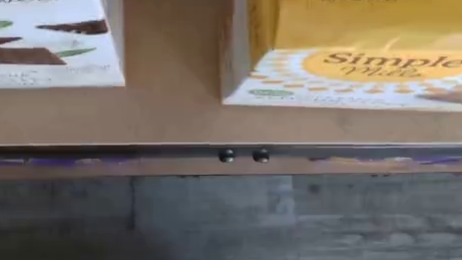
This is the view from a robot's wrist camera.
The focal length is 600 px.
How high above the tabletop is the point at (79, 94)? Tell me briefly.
It's 0.0 inches up.
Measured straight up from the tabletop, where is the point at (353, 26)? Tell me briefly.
It's 5.3 inches up.
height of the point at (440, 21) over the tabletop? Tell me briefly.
Its height is 5.3 inches.
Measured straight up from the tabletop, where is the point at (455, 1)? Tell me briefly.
It's 5.3 inches up.
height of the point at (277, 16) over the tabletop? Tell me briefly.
Its height is 5.2 inches.
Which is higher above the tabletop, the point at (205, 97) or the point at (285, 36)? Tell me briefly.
The point at (285, 36) is higher.
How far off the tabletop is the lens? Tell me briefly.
The camera is at 12.1 inches.
